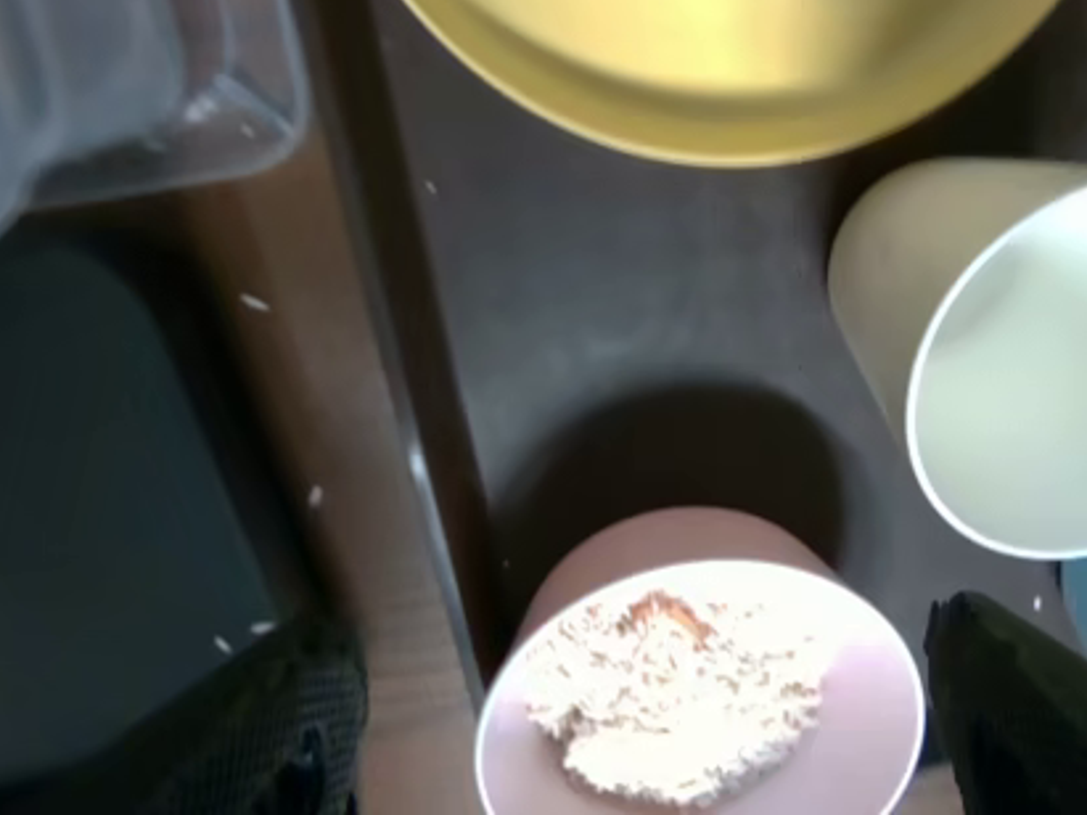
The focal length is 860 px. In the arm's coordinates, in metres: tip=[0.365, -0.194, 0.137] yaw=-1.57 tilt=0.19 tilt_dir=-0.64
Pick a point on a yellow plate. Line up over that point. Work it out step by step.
Yellow plate: pixel (728, 11)
Going straight down, the gripper lands at: (575, 306)
Gap right in the picture ~ 0.037 m
Gap up in the picture ~ 0.074 m
Picture right, in the arm's axes = (cos(yaw), sin(yaw)) = (cos(-1.57), sin(-1.57)) = (0.001, -1.000)
Picture up, in the arm's axes = (-sin(yaw), cos(yaw)) = (1.000, 0.001)
Move = gap right * picture right + gap up * picture up = 0.037 * (0.001, -1.000) + 0.074 * (1.000, 0.001) = (0.074, -0.037) m
New position = tip + move = (0.365, -0.194) + (0.074, -0.037) = (0.439, -0.231) m
Length of the move = sqrt(0.074**2 + (-0.037)**2) = 0.083 m
Lined up already (within 0.02 m)? 0.083 >= 0.02, so no
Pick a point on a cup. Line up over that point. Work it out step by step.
Cup: pixel (1069, 310)
Going straight down, the gripper lands at: (575, 306)
Gap right in the picture ~ 0.119 m
Gap up in the picture ~ 0.006 m
Picture right, in the arm's axes = (cos(yaw), sin(yaw)) = (cos(-1.57), sin(-1.57)) = (0.001, -1.000)
Picture up, in the arm's axes = (-sin(yaw), cos(yaw)) = (1.000, 0.001)
Move = gap right * picture right + gap up * picture up = 0.119 * (0.001, -1.000) + 0.006 * (1.000, 0.001) = (0.006, -0.119) m
New position = tip + move = (0.365, -0.194) + (0.006, -0.119) = (0.371, -0.313) m
Length of the move = sqrt(0.006**2 + (-0.119)**2) = 0.119 m
Lined up already (within 0.02 m)? 0.119 >= 0.02, so no
